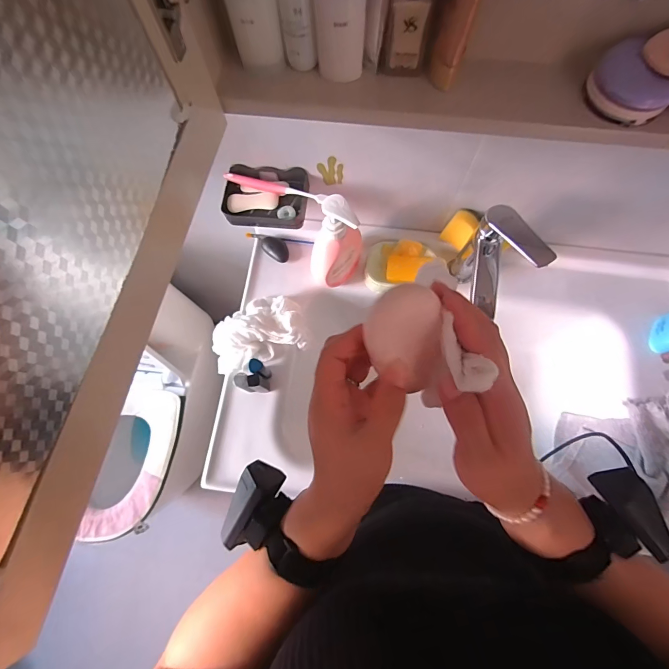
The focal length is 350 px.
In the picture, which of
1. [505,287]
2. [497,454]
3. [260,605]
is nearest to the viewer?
[497,454]

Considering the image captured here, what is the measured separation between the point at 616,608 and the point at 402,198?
57.6cm

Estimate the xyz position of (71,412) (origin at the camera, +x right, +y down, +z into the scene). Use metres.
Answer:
(-0.173, 0.051, 0.231)

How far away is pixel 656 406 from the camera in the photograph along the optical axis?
57.0 cm

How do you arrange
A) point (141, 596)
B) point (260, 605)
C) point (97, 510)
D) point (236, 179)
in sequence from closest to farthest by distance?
point (260, 605) < point (236, 179) < point (97, 510) < point (141, 596)

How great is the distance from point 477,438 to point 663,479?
55.1 centimetres

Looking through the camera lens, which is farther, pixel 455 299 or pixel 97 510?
pixel 97 510

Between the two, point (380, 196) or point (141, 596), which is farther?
point (141, 596)

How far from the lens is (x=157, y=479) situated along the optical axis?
38.86 inches

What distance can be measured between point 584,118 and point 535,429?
22.20 inches

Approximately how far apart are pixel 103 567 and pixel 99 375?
1.541 metres

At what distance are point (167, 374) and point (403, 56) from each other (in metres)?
1.003

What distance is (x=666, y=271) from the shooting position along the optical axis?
2.160 feet

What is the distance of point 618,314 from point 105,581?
1844 millimetres

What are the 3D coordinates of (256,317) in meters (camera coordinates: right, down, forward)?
(-0.138, -0.030, 0.615)

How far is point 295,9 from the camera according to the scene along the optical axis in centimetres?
30.0

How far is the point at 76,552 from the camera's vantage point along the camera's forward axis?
1.259 meters

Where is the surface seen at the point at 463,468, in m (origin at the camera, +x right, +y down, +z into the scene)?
(0.089, 0.092, 0.240)

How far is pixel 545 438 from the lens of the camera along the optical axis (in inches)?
27.50

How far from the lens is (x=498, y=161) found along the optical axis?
49.9cm

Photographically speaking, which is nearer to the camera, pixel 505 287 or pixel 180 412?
pixel 505 287

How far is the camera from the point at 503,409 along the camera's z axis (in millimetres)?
236

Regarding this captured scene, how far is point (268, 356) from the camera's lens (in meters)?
0.628
